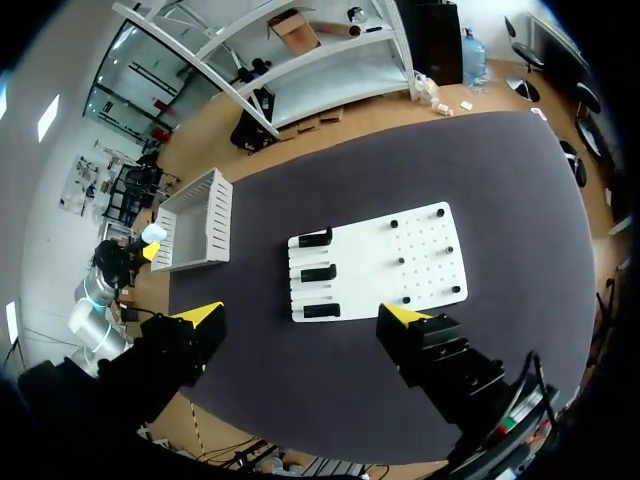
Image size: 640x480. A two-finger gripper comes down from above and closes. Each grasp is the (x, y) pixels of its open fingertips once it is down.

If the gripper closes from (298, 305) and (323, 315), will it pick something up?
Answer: No

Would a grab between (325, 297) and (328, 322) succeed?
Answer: Yes

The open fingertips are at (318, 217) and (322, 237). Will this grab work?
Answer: No

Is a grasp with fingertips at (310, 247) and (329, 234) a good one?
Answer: No

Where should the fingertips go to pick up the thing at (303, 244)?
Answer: [[318, 230], [321, 252]]

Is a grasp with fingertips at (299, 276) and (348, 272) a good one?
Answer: Yes

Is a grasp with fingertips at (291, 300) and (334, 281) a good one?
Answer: No

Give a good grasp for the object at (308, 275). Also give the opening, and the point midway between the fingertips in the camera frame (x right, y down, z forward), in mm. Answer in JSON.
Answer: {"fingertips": [[322, 262], [323, 287]], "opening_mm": 42, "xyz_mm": [26, 70, 349]}

